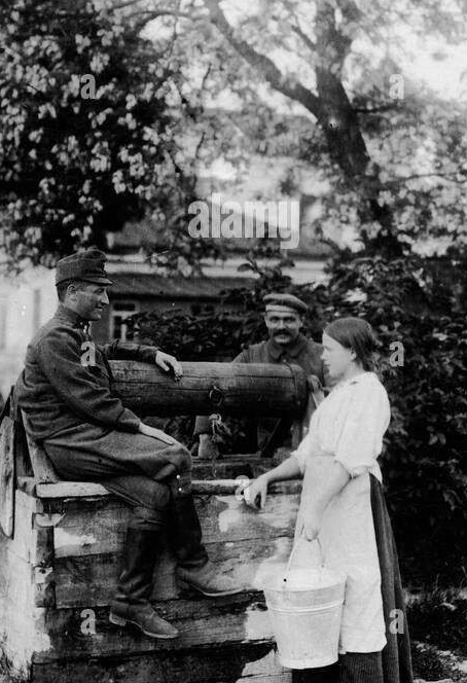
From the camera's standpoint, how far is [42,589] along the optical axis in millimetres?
5375

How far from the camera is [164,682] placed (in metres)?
5.65

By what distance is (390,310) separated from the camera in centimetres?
773

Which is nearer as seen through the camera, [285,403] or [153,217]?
[285,403]

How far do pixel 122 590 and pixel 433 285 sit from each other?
383 cm

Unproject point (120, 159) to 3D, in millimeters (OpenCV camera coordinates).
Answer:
(-795, -1282, 7891)

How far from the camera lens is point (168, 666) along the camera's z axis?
223 inches

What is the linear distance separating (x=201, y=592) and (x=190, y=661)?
36cm

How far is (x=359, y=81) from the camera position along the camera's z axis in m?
8.10

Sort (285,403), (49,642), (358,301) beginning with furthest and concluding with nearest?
(358,301), (285,403), (49,642)

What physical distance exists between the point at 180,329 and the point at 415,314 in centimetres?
164

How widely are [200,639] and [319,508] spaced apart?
98 cm

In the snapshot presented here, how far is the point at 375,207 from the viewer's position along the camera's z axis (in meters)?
8.31

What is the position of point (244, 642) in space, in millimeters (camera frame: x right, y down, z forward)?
(55, 1514, 5792)

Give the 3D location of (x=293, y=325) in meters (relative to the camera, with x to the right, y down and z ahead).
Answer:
(0.37, -0.10, 6.90)

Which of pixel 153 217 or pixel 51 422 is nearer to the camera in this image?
pixel 51 422

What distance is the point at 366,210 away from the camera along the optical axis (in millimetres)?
8313

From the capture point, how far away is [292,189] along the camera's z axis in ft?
27.0

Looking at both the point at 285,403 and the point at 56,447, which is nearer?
the point at 56,447

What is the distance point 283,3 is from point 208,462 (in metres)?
3.27

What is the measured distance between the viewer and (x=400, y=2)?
26.2 feet

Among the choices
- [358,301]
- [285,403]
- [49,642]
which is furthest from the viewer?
[358,301]

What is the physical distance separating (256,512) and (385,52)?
3837 millimetres
